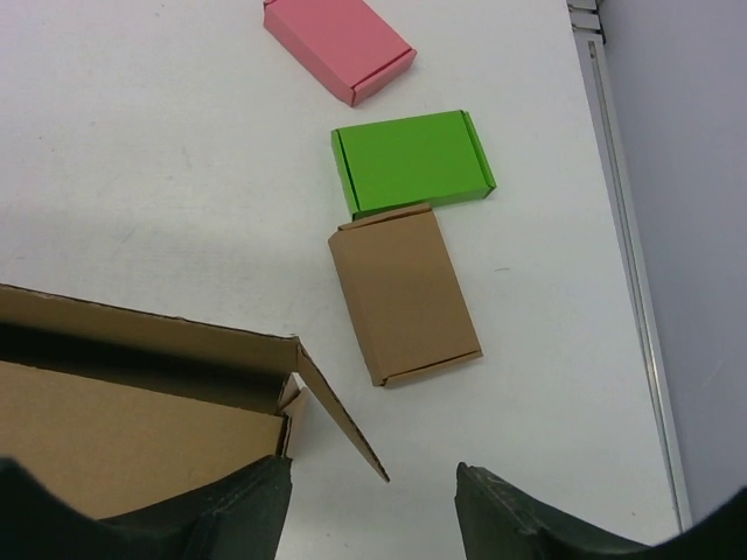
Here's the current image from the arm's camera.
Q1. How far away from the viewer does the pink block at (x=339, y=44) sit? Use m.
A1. 0.406 meters

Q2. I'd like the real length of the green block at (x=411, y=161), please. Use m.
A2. 0.127 meters

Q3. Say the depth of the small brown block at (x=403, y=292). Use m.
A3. 0.355 meters

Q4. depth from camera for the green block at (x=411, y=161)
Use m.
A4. 0.388 meters

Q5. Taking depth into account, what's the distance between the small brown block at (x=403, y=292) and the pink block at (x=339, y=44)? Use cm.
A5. 23.1 centimeters

